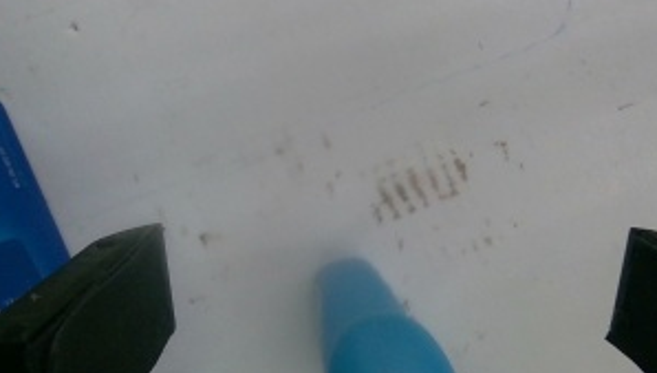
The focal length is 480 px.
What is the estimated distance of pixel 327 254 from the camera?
1.063 ft

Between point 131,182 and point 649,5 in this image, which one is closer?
point 131,182

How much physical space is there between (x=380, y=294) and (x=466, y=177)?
11.9 centimetres

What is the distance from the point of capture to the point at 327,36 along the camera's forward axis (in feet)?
1.05

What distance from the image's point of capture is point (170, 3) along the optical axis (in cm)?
31.2

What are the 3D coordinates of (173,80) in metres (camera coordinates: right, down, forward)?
(-0.100, -0.068, 0.313)

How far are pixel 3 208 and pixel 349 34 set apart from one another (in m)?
0.23

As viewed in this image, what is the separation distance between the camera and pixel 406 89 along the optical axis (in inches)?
12.81

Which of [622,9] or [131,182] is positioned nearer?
[131,182]

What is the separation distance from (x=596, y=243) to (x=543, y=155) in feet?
0.25

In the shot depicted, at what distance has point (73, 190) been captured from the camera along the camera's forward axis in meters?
0.31

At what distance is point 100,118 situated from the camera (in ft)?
1.02

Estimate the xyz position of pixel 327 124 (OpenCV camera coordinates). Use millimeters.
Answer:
(-1, -41, 322)

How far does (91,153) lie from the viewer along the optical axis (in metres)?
0.31

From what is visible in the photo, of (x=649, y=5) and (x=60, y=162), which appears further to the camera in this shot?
(x=649, y=5)

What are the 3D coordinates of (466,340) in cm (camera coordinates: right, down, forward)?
(9.8, 11.0, 33.3)

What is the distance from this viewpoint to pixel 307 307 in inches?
12.72

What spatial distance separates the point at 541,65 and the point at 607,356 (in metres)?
0.22

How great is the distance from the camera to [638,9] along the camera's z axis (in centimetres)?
33.7

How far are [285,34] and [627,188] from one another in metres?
0.27

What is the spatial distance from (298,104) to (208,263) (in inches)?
4.76
